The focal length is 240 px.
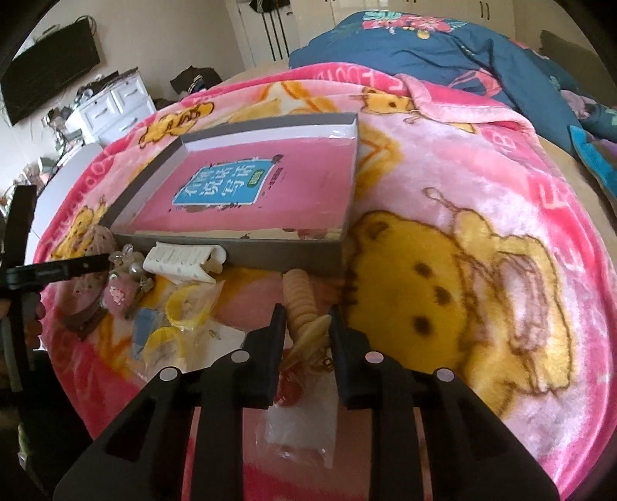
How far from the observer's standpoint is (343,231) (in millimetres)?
151

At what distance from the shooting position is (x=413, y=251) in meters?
0.170

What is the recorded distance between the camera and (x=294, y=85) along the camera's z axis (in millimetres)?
437

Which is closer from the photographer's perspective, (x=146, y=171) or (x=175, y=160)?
(x=146, y=171)

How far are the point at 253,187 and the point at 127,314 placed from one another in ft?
0.607

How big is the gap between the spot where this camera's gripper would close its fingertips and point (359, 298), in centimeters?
4.5

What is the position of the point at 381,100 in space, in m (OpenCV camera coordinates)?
(0.133, -0.273, 0.343)

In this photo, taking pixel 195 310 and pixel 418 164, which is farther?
pixel 418 164

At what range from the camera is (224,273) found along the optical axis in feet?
0.610

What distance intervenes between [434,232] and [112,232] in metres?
0.326

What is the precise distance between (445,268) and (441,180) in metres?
0.112

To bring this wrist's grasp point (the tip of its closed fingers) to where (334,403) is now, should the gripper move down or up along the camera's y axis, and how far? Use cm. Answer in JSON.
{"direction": "down", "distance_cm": 4.4}

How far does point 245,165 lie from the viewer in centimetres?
28.3

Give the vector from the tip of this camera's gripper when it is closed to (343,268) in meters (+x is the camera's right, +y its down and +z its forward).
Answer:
(0.025, -0.026, 0.036)

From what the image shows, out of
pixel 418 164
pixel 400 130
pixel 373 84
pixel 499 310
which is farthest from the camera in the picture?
pixel 373 84

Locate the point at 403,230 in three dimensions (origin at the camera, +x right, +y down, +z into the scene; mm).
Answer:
(80, -19, 185)

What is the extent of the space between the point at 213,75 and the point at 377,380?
2481 mm

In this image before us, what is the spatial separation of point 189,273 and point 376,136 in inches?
10.82

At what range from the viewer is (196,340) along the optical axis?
0.130 metres

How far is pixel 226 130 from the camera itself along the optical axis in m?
0.325

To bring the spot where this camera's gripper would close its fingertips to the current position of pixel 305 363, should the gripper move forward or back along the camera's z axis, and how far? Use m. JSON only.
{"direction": "back", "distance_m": 0.029}

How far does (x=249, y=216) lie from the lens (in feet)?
0.736

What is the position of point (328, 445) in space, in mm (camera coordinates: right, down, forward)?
(11, 103, 95)

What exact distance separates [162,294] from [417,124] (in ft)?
1.259

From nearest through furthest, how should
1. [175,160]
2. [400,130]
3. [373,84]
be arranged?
[400,130] → [175,160] → [373,84]

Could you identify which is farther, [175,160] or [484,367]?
[175,160]

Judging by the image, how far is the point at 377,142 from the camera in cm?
27.0
